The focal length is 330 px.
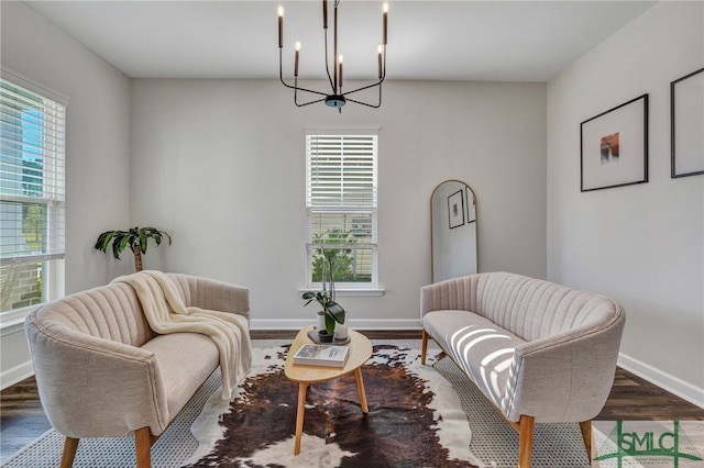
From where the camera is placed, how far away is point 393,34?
277cm

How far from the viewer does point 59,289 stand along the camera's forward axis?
2.80m

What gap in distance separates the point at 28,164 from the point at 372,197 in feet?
9.79

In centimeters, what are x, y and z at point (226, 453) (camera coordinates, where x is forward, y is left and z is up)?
(164, 63, -110)

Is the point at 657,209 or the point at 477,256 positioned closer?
the point at 657,209

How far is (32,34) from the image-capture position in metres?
2.48

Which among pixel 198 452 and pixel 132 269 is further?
pixel 132 269

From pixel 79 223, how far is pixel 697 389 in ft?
16.2

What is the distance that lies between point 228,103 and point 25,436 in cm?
316

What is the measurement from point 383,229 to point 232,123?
2.04 meters

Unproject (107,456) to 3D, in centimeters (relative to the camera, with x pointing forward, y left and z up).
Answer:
(163, 123, -112)

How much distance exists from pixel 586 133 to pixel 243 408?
371cm

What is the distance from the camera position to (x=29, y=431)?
1.84 meters

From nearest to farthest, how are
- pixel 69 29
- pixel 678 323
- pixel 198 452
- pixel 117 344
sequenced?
pixel 117 344 < pixel 198 452 < pixel 678 323 < pixel 69 29

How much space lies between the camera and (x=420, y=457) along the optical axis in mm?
1619

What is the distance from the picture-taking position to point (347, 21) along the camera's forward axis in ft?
8.48

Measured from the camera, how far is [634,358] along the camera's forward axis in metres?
2.62

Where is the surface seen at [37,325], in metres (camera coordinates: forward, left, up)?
(1.39, 1.34, -0.39)

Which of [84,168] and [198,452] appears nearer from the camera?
[198,452]

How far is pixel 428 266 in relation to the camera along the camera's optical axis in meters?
3.68

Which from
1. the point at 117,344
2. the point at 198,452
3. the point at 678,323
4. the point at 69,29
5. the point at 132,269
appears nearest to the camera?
the point at 117,344

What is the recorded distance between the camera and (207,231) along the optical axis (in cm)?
362

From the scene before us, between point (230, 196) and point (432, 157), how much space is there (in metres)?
2.30
